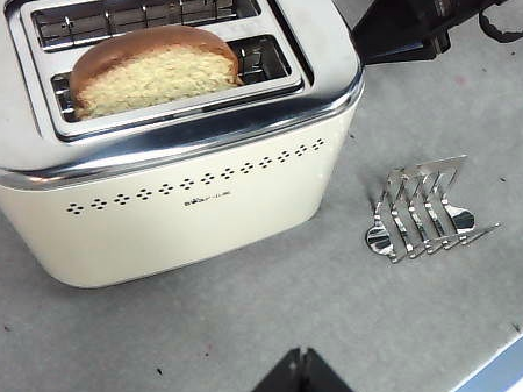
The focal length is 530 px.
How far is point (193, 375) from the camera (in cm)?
42.4
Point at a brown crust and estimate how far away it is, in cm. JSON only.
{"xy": [113, 51], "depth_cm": 30.4}
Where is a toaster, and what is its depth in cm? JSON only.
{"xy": [128, 194], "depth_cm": 31.4}
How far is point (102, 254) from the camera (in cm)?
37.2
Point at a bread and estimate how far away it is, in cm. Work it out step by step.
Location: (149, 66)
Edges: (70, 84), (230, 49)
Span in the image = sqrt((230 - 70)^2 + (84 - 49)^2) = 164 px
True span: about 9.6 cm
Distance = focal length * true span / span in the image = 530 * 9.6 / 164 = 31.0 cm
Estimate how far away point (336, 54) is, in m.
0.343
